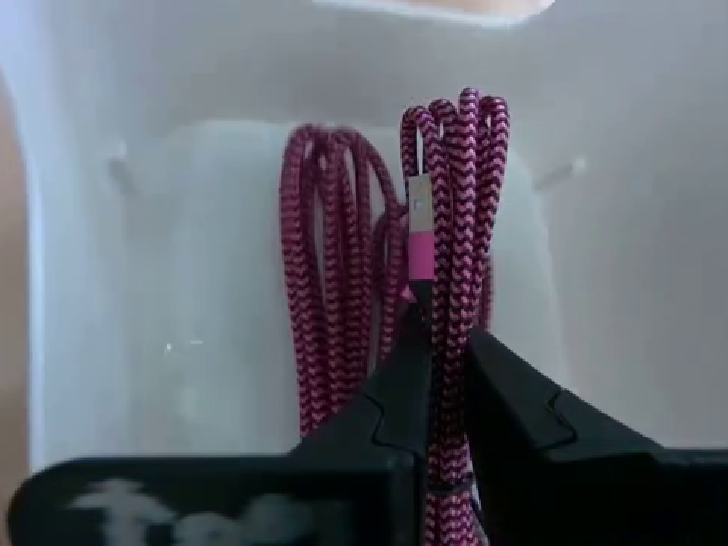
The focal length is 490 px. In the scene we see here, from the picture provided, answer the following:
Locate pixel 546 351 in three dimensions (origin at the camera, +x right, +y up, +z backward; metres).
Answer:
(0.062, -0.026, -0.162)

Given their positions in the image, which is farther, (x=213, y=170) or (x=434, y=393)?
(x=213, y=170)

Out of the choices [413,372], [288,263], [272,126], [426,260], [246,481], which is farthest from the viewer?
[272,126]

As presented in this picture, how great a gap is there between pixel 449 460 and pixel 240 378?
6.2cm

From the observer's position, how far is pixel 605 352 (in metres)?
0.15

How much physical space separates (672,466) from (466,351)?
0.06 meters

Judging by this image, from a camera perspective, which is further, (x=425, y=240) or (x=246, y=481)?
(x=425, y=240)

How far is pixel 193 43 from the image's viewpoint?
133mm

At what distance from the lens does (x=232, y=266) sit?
0.14m

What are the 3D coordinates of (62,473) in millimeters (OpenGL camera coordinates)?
(-22, -14, -37)

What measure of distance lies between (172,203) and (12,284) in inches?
1.60

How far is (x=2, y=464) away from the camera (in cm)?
11.7

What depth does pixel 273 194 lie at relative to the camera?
14.7cm

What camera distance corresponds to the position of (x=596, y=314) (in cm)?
15.1

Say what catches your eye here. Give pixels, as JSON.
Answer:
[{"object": "bundled pink braided cable", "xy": [452, 228]}]

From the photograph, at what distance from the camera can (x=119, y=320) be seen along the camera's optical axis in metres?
0.13

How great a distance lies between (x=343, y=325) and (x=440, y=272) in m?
0.03

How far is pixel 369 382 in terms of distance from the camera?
0.264 ft
